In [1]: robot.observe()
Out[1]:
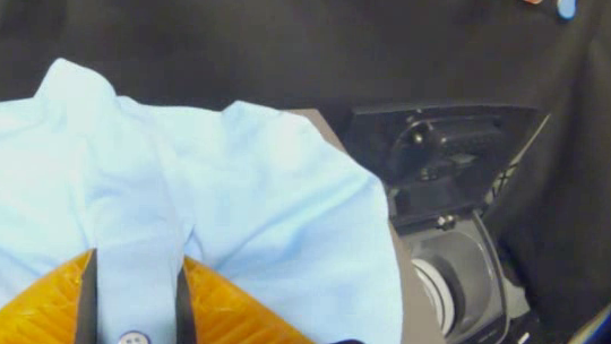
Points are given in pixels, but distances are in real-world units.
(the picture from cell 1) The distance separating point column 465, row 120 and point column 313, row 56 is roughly 240 mm.
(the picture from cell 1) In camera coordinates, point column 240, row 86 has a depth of 511 mm.
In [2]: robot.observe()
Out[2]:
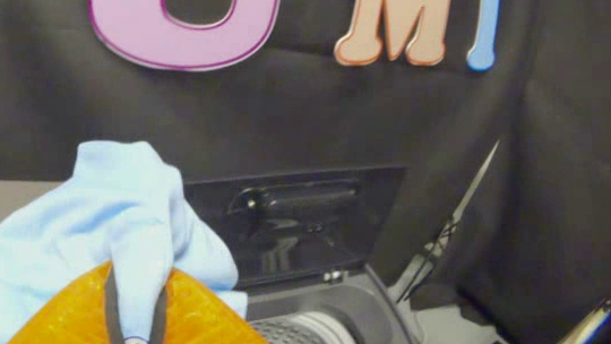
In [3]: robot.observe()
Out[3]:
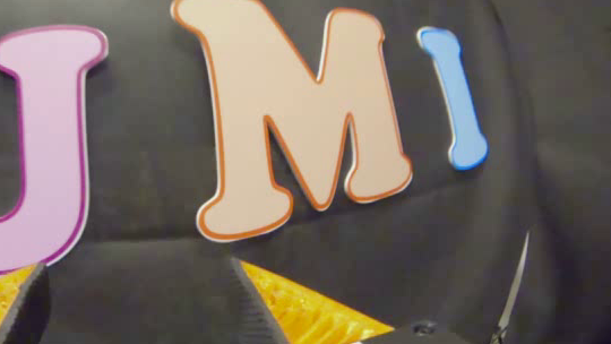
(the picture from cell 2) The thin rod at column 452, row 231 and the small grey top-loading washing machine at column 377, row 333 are 1022 mm apart.
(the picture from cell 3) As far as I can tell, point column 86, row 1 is 292 mm from the camera.
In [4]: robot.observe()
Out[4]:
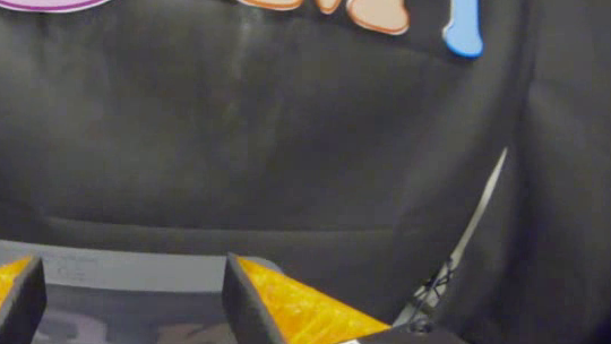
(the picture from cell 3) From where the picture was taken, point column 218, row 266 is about 357 mm away.
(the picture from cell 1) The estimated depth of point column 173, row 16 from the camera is 384 mm.
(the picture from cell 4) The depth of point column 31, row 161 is 370 mm.
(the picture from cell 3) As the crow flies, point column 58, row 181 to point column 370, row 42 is 431 mm.
